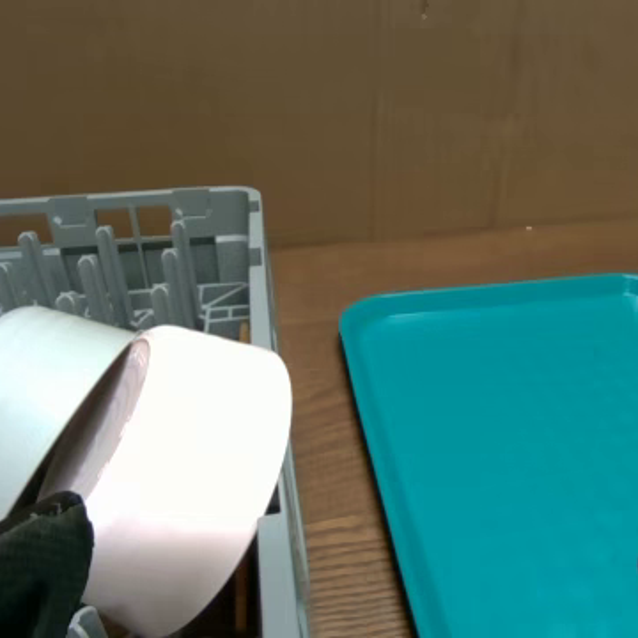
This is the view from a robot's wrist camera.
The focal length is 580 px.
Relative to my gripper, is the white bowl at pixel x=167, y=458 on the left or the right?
Left
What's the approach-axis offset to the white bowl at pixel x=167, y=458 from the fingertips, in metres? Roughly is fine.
Approx. 0.07m
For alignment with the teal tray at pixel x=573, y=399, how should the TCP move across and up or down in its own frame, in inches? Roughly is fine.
5in right / 6in down
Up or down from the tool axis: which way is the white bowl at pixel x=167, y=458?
Down
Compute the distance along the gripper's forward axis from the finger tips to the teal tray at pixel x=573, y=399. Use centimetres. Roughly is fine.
Approx. 25cm
